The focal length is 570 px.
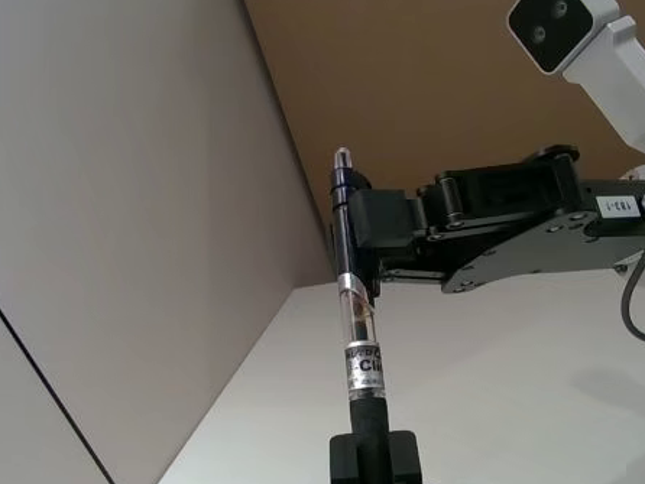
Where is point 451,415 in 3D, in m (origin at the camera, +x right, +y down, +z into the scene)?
(0.121, 0.162, 0.518)

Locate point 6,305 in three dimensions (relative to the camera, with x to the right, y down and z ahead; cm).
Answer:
(-26.5, 5.4, 48.5)

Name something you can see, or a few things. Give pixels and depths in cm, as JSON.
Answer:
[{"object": "pen", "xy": [360, 356], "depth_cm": 17.1}]

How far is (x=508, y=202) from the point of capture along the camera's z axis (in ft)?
0.67

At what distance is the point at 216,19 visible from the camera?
0.85 meters

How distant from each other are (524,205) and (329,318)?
22.77 inches

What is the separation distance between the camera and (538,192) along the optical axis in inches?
8.21

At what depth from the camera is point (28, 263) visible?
1.672ft

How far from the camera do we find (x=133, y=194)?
0.64 meters

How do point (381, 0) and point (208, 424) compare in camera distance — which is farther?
point (381, 0)

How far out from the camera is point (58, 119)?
569 millimetres

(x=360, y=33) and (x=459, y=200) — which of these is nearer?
(x=459, y=200)

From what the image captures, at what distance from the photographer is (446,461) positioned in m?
0.47

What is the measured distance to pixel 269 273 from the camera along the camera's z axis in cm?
86.9

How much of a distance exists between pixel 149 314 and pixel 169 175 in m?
0.17

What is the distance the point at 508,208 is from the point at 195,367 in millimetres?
551

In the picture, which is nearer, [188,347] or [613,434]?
[613,434]

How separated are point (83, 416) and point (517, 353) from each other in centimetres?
42.8
